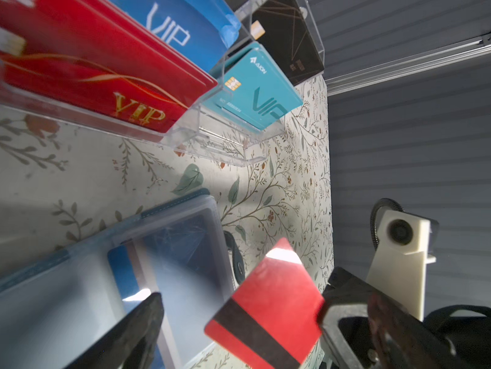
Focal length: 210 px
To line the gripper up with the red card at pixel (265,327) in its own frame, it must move 3 centimetres down.
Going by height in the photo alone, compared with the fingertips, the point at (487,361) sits lower.
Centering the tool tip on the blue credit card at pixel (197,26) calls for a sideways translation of 3 centimetres to the left.
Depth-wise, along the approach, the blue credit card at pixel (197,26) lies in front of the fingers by 7 centimetres.
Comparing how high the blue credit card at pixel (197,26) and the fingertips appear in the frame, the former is higher.
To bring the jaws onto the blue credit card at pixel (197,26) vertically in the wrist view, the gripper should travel 11 centimetres up.
